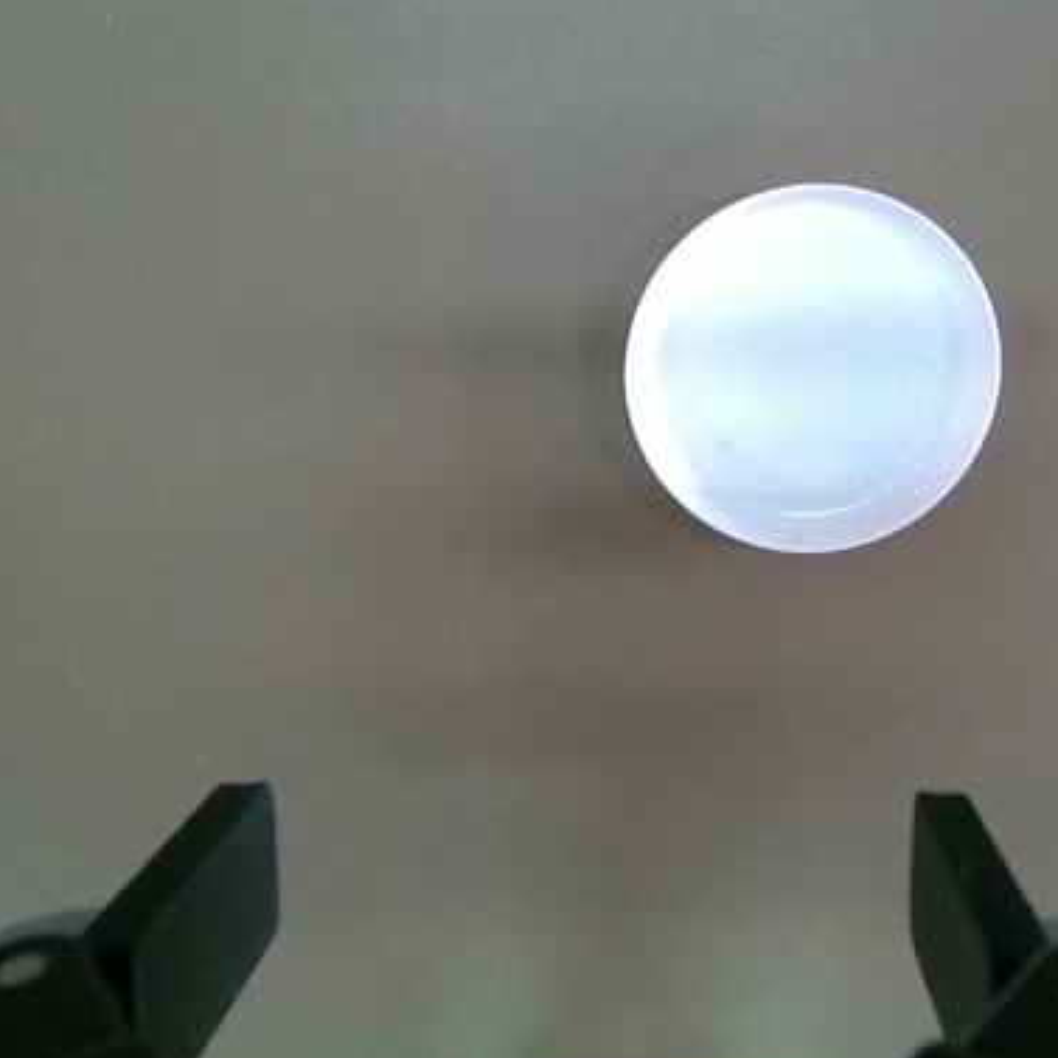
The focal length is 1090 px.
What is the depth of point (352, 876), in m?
0.624
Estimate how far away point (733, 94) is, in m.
0.519
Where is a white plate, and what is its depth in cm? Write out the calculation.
Location: (815, 335)
Opposite edges: (627, 369), (1000, 369)
Size in pixels = 1000 − 627 = 373 px
Actual size ≈ 18.5 cm
Depth = focal length × actual size ÷ size in pixels = 1090 × 18.5 ÷ 373 = 54.1 cm
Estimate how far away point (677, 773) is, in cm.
60.8
